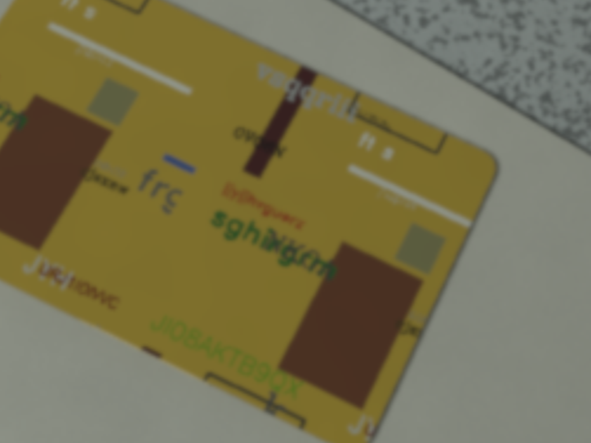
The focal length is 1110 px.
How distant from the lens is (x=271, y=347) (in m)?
0.173

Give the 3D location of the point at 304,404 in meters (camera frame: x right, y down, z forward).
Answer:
(0.002, 0.028, 0.170)

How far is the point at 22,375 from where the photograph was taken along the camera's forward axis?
17.3cm

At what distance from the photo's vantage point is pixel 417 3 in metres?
0.194

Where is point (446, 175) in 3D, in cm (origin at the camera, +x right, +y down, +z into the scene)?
(2.5, -0.8, 18.1)

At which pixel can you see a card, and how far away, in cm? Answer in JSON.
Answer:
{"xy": [194, 199], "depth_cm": 18.0}

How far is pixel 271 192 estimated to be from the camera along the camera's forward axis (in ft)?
0.592

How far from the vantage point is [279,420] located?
6.71 inches

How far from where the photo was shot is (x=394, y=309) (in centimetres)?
17.5

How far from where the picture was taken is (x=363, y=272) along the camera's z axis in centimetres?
17.6

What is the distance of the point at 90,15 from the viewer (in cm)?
19.0
